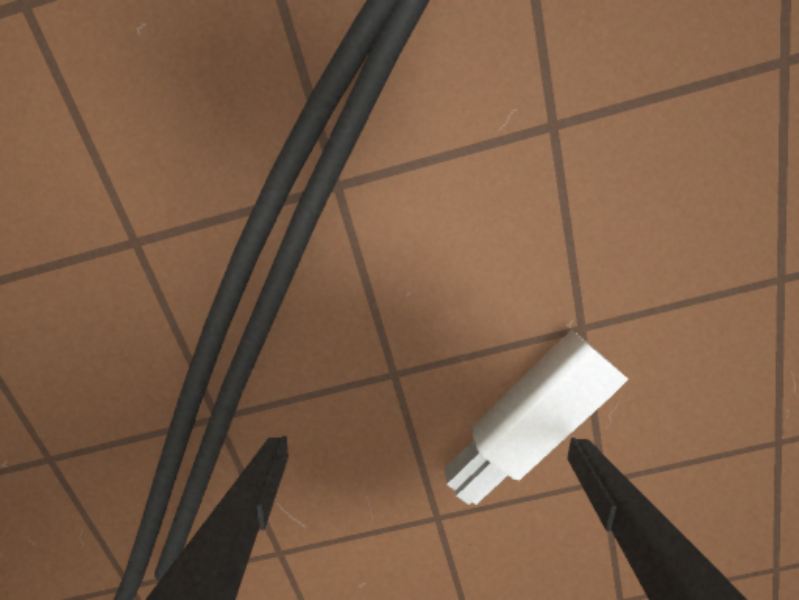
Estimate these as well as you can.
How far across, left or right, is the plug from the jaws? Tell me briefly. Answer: Close to 2.8 centimeters to the right.
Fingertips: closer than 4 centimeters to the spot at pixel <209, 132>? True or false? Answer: false
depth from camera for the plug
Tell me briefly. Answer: Approximately 11.4 centimeters.
